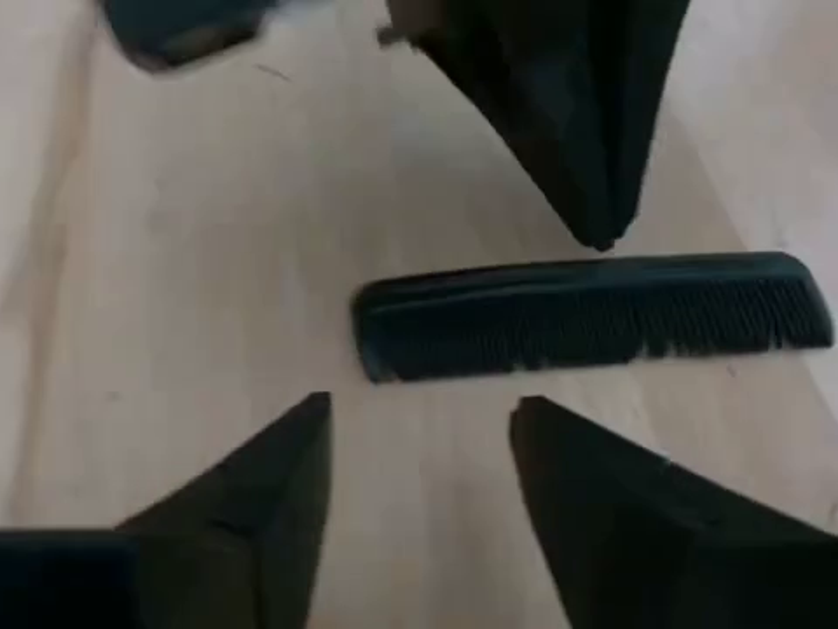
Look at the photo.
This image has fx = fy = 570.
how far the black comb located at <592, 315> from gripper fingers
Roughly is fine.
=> 6 centimetres.
